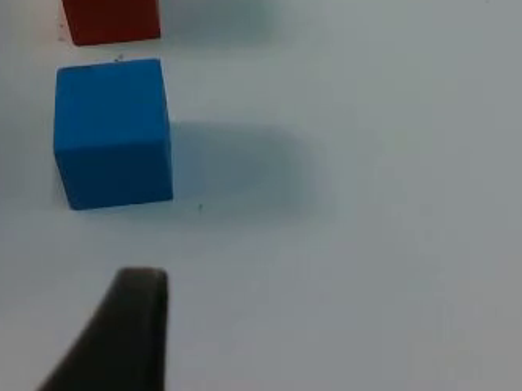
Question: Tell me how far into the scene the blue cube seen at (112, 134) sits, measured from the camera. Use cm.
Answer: Approximately 41.3 cm.

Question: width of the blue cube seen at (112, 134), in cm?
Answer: Approximately 4.9 cm.

